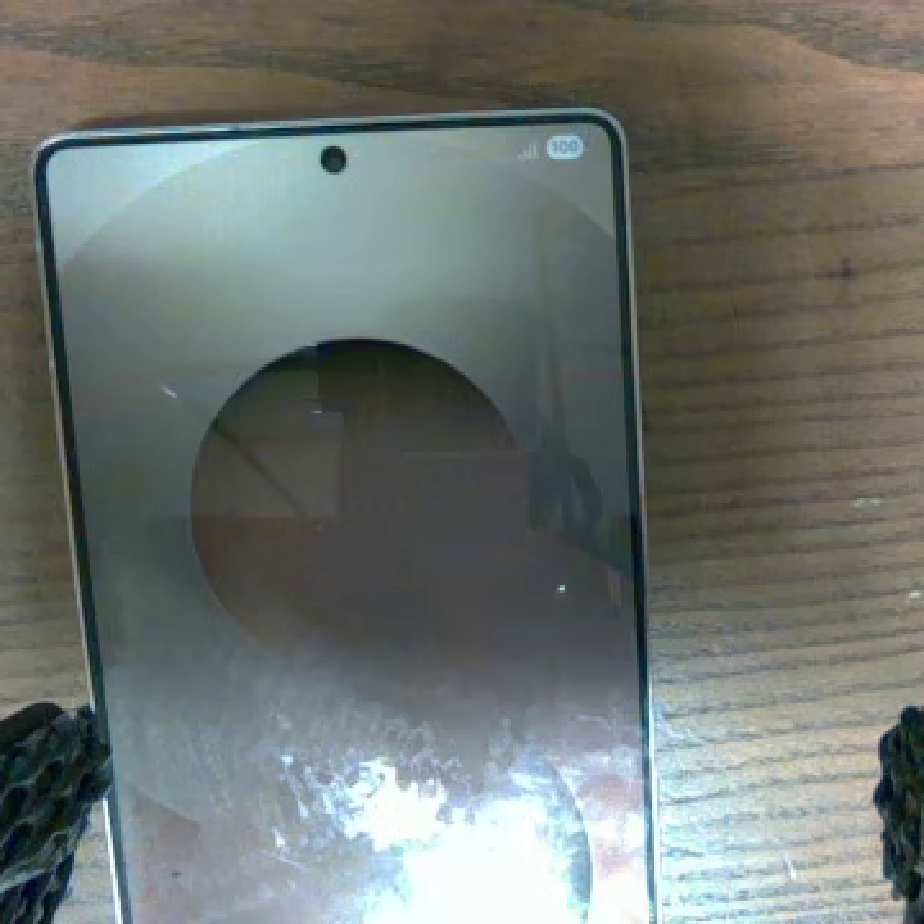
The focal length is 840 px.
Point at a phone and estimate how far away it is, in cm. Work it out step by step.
Position in the image: (340, 286)
Edges: (72, 540), (644, 513)
Size in the image = √((644 − 72)² + (540 − 513)²) = 573 px
True size ≈ 7.8 cm
Depth = focal length × true size / size in the image = 840 × 7.8 / 573 = 11.4 cm
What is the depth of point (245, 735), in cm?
11.6
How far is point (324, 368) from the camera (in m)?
0.111
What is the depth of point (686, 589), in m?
0.129
